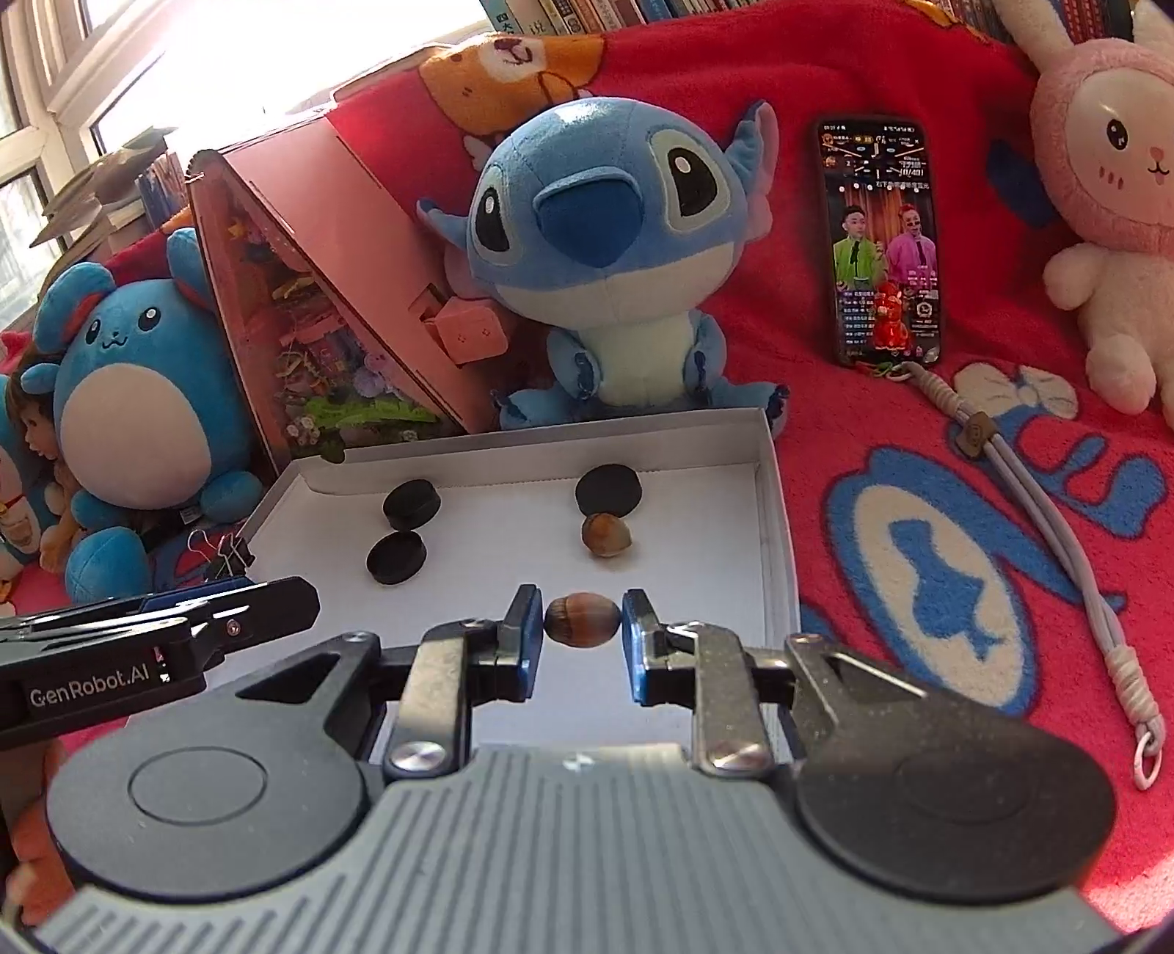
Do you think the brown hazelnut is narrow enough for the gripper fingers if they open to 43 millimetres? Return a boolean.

True

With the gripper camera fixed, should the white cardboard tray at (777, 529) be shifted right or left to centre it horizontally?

Left

